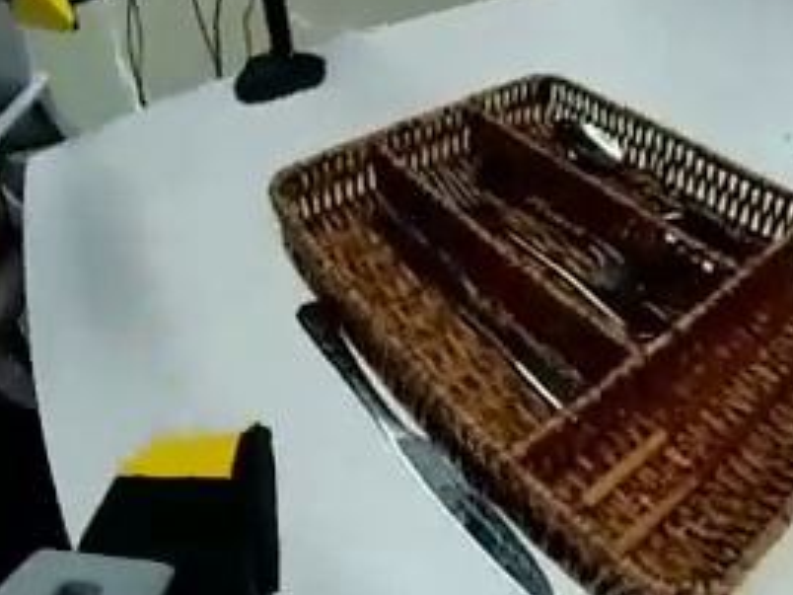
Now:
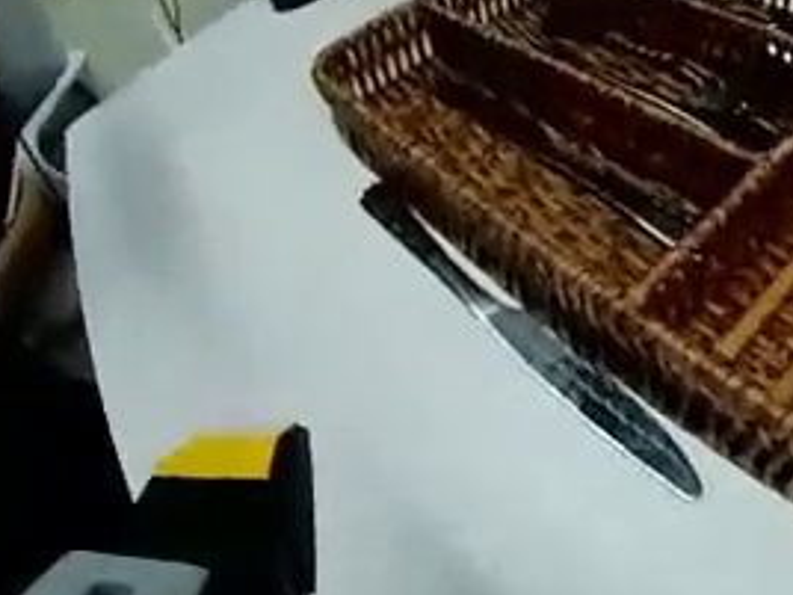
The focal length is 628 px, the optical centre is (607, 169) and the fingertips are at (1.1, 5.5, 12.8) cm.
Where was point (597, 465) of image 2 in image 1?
[475, 573]
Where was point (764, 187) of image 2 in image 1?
[637, 373]
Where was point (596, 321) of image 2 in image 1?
[485, 463]
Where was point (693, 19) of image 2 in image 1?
[605, 203]
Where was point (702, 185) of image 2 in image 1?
[589, 359]
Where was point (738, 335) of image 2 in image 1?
[600, 488]
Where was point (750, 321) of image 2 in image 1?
[611, 478]
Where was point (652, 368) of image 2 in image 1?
[525, 507]
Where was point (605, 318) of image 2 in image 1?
[492, 463]
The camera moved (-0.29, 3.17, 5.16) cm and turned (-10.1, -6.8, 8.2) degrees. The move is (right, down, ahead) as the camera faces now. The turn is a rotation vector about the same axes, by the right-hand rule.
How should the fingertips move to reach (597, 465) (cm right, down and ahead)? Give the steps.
Same point in image 1: (475, 573)
Lens distortion: too large to triangulate
Depth by eye: about 20.0 cm
Right of the camera: about -0.3 cm
Down from the camera: about 10.3 cm
Offset = (right, down, depth) - fingertips = (-0.3, 10.3, 20.0) - (1.1, 5.5, 12.8) = (-1.4, 4.8, 7.2) cm
Between the fingers? no
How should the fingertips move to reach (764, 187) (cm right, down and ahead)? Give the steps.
Same point in image 1: (637, 373)
Lens distortion: too large to triangulate
Depth by eye: about 23.1 cm
Right of the camera = (x - centre x) * depth / focal length = (764 - 607) * 23.1 / 628 = 5.8 cm
Down from the camera = (y - centre y) * depth / focal length = (187 - 169) * 23.1 / 628 = 0.7 cm
Offset = (right, down, depth) - fingertips = (5.8, 0.7, 23.1) - (1.1, 5.5, 12.8) = (4.7, -4.8, 10.3) cm
Between the fingers? no
